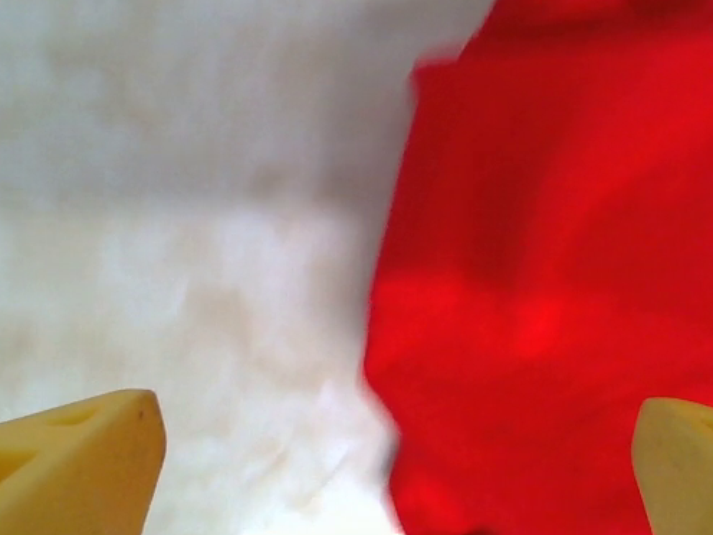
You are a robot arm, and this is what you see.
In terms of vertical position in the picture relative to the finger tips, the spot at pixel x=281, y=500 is further down.
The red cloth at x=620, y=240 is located 12 centimeters from the end effector's fingertips.
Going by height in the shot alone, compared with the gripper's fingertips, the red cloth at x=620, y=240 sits higher.
